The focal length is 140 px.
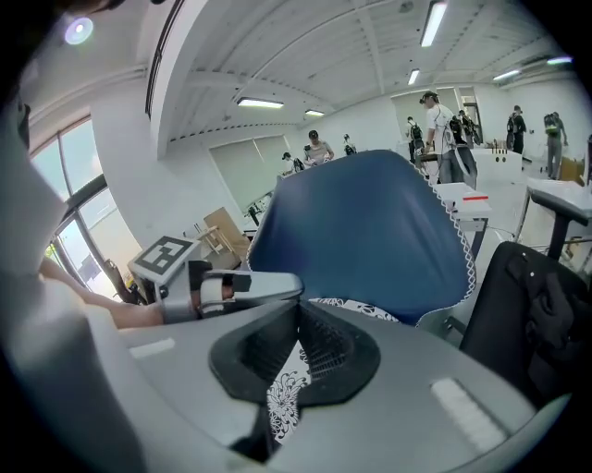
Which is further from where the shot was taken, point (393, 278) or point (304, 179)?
point (304, 179)

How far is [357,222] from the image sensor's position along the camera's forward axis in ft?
0.694

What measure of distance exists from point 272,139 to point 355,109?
3.074 meters

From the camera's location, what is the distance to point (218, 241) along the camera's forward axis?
289.9 cm

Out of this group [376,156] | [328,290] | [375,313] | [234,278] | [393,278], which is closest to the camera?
[234,278]

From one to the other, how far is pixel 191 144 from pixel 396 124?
588.8cm

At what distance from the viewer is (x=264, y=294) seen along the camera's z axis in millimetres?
128

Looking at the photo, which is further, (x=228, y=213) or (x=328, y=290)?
(x=228, y=213)

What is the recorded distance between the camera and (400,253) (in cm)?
18.4

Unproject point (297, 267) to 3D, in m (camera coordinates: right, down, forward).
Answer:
(-0.004, 0.077, 0.315)

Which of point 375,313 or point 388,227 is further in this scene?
point 375,313

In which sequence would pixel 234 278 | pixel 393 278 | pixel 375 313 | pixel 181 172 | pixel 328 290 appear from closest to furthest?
pixel 234 278 → pixel 393 278 → pixel 375 313 → pixel 328 290 → pixel 181 172

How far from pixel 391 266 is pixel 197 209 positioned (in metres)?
3.463

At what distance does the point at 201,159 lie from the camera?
2609 mm

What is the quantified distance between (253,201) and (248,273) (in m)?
4.094

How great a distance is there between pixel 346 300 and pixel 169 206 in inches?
133.27

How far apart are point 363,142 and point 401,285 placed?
5492 millimetres

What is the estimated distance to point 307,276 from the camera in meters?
0.315

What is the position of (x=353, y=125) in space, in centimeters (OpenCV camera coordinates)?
(189.4, -378.0, 392.8)

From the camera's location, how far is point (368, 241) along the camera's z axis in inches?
8.26

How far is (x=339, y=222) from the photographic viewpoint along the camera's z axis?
0.753 ft

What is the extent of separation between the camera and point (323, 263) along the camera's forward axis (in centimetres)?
27.7

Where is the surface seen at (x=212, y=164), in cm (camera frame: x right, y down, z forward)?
(-208.2, -166.3, 283.4)
